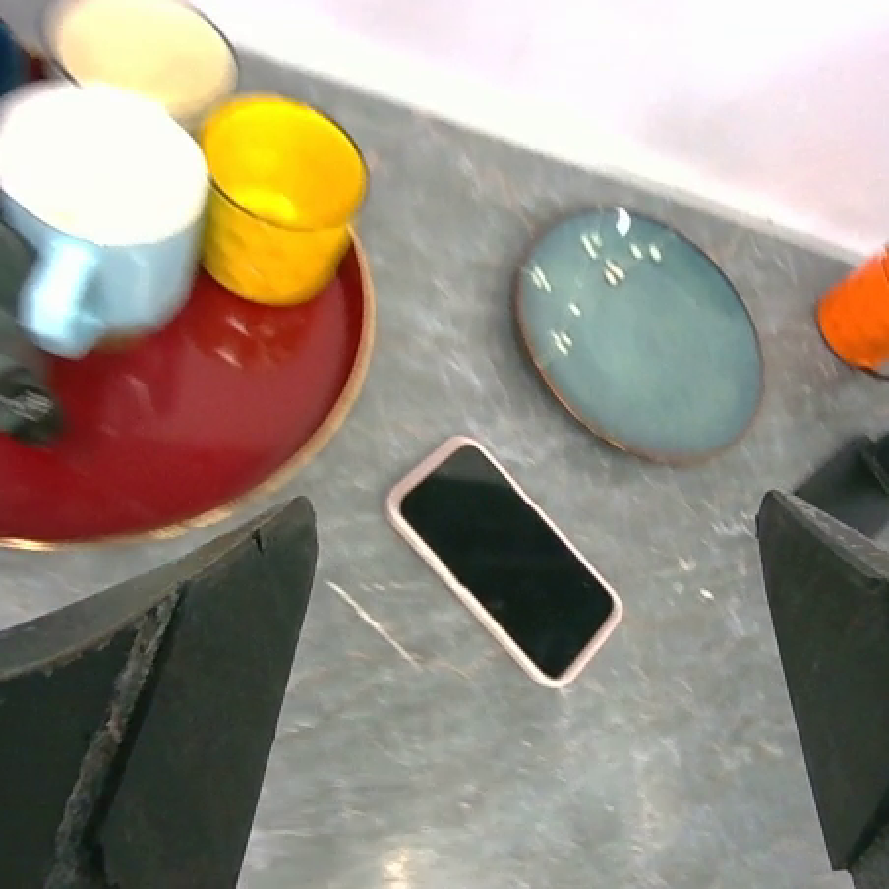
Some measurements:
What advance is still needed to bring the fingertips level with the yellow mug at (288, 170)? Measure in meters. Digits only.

0.322

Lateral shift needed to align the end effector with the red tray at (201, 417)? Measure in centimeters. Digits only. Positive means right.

-18.9

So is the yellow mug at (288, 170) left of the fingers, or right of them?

left

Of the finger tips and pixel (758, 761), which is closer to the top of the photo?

the finger tips

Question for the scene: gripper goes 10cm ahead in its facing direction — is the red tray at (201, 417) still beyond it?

yes

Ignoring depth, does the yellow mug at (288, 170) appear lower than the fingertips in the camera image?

no

